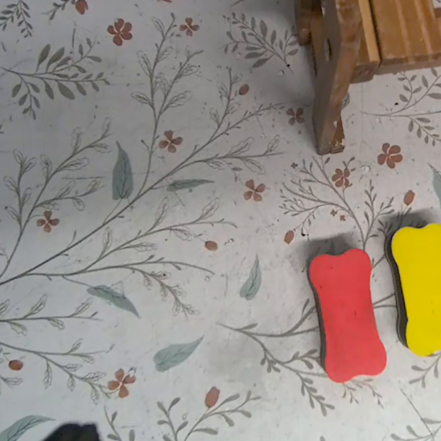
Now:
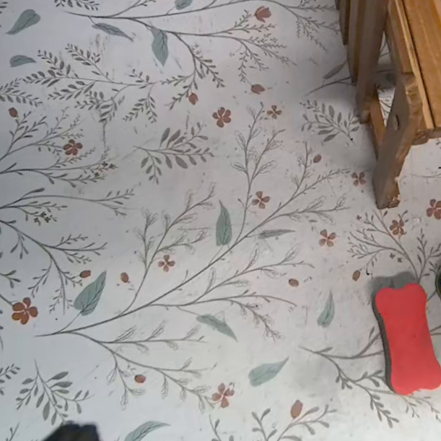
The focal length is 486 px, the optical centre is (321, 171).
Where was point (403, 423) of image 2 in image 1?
[339, 410]
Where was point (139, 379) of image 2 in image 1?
[15, 365]
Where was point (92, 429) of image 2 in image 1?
on the gripper
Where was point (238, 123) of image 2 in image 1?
[142, 40]
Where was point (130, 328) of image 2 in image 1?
[1, 303]
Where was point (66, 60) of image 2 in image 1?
out of view
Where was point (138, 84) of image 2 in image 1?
out of view
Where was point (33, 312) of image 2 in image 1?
out of view
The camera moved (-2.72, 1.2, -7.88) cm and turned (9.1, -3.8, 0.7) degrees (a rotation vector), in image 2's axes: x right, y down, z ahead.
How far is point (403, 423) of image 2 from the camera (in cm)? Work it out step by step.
Match in image 1: (339, 410)
Lens distortion: small, but non-square pixels can throw off triangulation
Estimated depth ≈ 34.7 cm
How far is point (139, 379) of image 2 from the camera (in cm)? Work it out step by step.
Match in image 1: (15, 365)
Lens distortion: small, but non-square pixels can throw off triangulation
Estimated depth ≈ 35.5 cm
